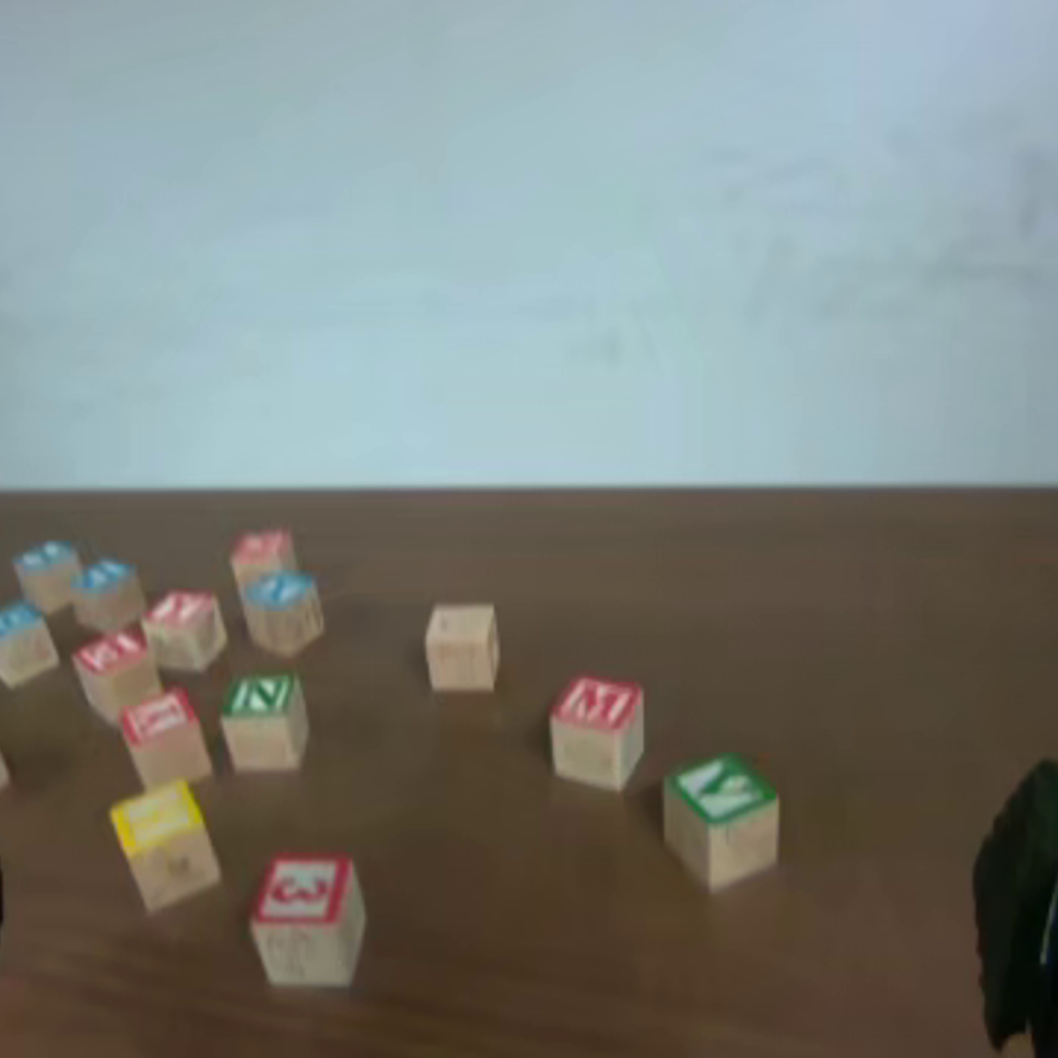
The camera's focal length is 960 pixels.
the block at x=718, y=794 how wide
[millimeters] 39
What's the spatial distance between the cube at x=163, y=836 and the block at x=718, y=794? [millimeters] 206
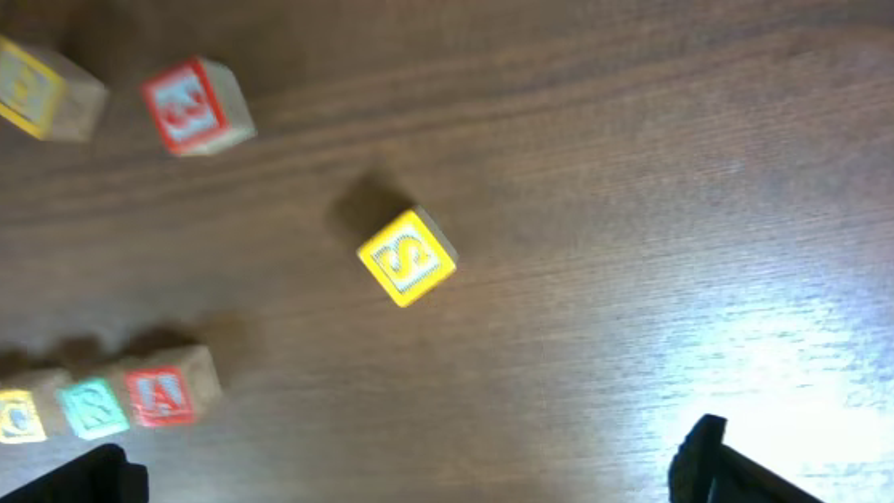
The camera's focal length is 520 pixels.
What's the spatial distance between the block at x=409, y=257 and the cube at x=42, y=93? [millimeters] 174
